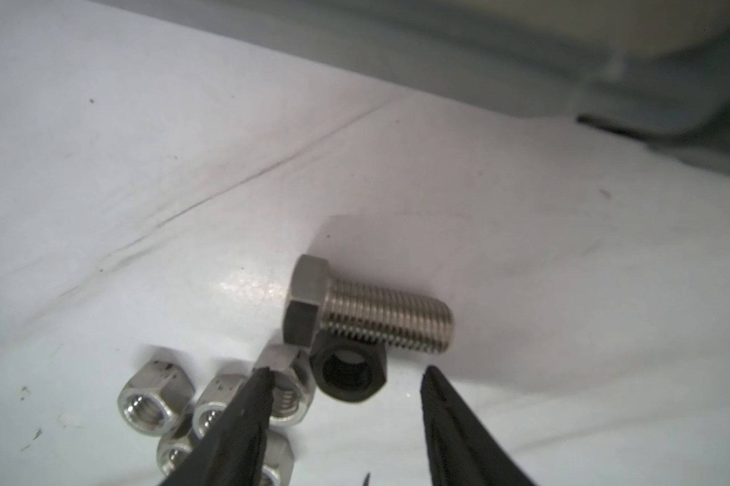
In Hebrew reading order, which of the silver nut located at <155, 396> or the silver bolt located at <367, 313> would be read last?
the silver nut
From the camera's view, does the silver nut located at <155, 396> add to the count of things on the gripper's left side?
yes
